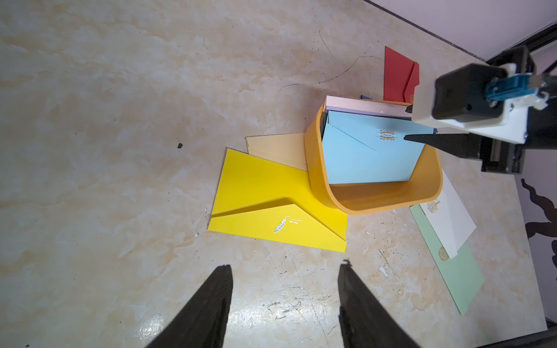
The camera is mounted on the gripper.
Query: Approach-axis distance from fingertips to the blue plug at [509, 85], please. In centimetres, please.
Result: 7.9cm
Query: is the blue plug at [509, 85] on the gripper's right side
Result: Yes
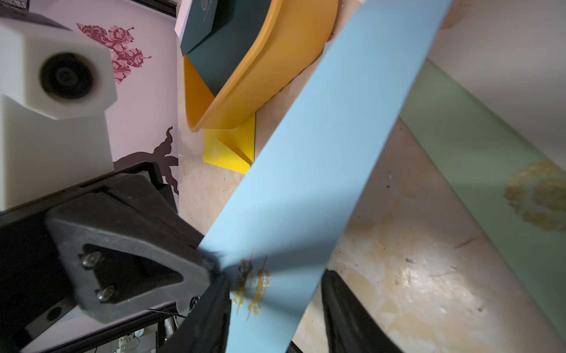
Query: Approach-axis distance from fingertips to the light green envelope at [474, 147], please. In centimetres, please.
Result: 3.0cm
Query: is the light green envelope at [474, 147] on the gripper's right side
Result: Yes
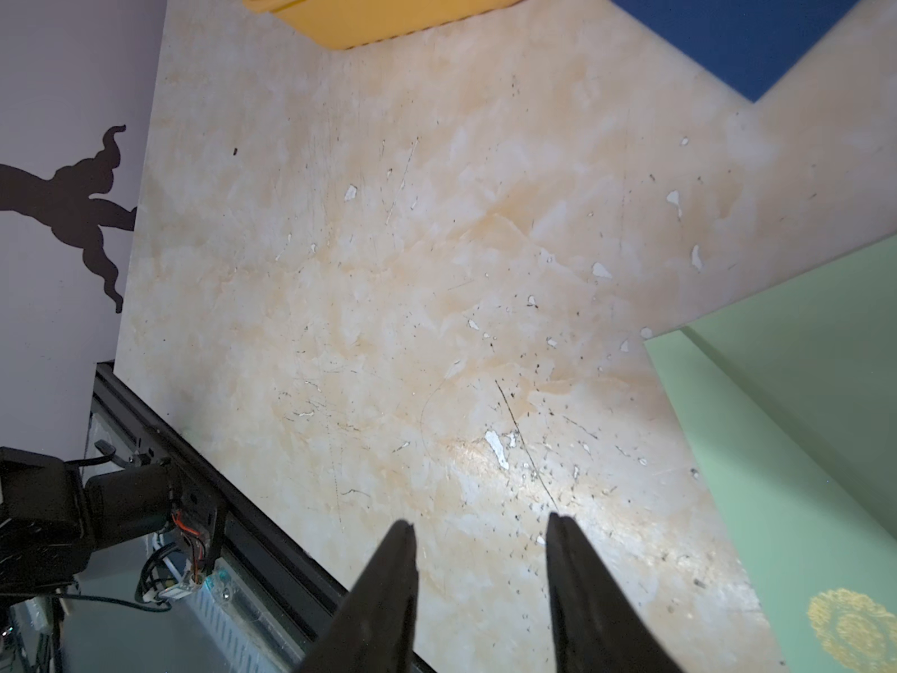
Query: Approach-axis distance from fingertips to the light green envelope at [859, 437], please. In centimetres, please.
Result: 4.3cm
Query: is the light green envelope at [859, 437] on the gripper's right side
Result: Yes
